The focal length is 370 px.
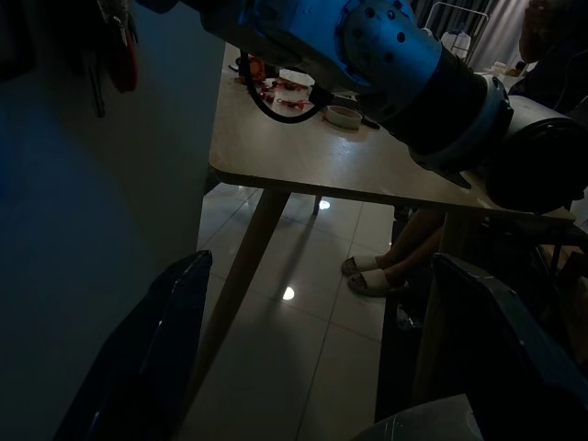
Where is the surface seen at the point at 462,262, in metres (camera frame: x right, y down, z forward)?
(0.046, 0.011, 0.099)

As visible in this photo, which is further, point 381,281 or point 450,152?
point 381,281

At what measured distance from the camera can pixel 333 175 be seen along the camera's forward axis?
566 mm

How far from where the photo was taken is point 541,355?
67 millimetres

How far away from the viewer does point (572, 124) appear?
214 millimetres

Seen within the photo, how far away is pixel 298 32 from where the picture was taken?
0.568 feet

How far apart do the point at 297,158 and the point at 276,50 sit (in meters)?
0.398

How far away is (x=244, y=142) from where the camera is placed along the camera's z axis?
58.7 centimetres

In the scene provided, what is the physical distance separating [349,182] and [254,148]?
159 millimetres

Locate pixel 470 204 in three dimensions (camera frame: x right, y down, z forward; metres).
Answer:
(0.299, -0.030, 0.609)

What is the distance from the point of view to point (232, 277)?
26.26 inches

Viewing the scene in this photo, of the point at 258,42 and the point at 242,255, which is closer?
the point at 258,42

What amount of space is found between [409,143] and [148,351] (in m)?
0.207

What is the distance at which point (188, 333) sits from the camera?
88 millimetres

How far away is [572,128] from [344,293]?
1.156 m

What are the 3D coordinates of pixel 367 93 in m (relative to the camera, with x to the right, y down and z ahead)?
(0.042, -0.074, 0.206)

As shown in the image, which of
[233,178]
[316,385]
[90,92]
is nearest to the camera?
[90,92]

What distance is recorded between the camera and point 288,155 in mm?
588

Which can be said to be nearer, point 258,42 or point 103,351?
point 103,351

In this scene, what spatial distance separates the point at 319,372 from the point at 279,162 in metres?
0.707

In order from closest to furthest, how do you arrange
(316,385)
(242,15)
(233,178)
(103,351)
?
(103,351) → (242,15) → (233,178) → (316,385)

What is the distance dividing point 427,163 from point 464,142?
2.8 centimetres

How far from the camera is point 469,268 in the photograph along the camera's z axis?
0.093 m
